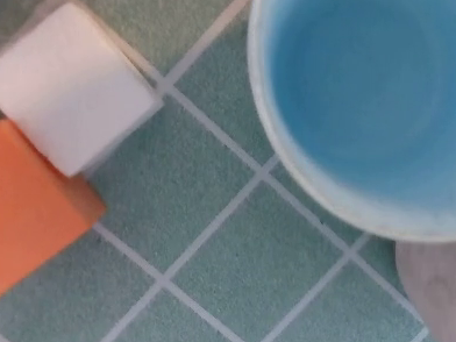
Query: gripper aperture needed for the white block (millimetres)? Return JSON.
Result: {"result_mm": 33}
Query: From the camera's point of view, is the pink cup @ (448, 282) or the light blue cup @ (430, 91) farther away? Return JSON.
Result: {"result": "light blue cup"}
